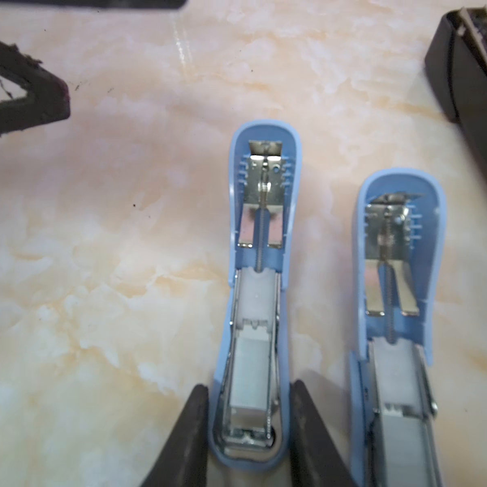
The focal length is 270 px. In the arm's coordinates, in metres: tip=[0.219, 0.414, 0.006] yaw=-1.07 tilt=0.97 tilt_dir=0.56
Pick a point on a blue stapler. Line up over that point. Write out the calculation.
Blue stapler: pixel (249, 401)
Where the gripper would land: (243, 399)
Offset right in the image ~ 0.003 m
Offset up in the image ~ -0.001 m
Image right, in the arm's axes = (cos(yaw), sin(yaw)) = (cos(-1.07), sin(-1.07)) = (0.480, -0.877)
Image up, in the arm's axes = (-sin(yaw), cos(yaw)) = (0.877, 0.480)
Move = offset right * image right + offset up * image up = 0.003 * (0.480, -0.877) + (-0.001) * (0.877, 0.480) = (0.001, -0.003) m
Goal = tip + move = (0.219, 0.414) + (0.001, -0.003) = (0.220, 0.411) m
Length of the move = sqrt(0.001**2 + (-0.003)**2) = 0.003 m
Lined up before the move (within 0.02 m)? 0.003 < 0.02, so yes
